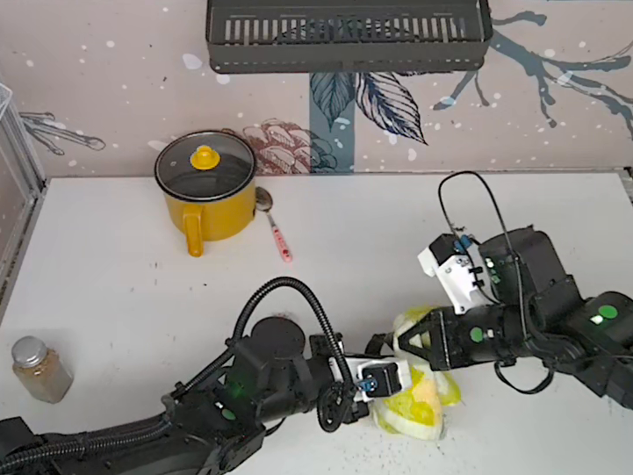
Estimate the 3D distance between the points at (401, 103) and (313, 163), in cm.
20.8
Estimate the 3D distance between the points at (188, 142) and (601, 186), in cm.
78.3
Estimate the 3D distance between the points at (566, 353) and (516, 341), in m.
0.09
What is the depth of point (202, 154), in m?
1.06
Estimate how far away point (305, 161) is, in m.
1.25
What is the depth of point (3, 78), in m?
1.10
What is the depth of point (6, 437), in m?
0.47
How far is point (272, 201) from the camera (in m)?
1.19
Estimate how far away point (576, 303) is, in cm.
60.9
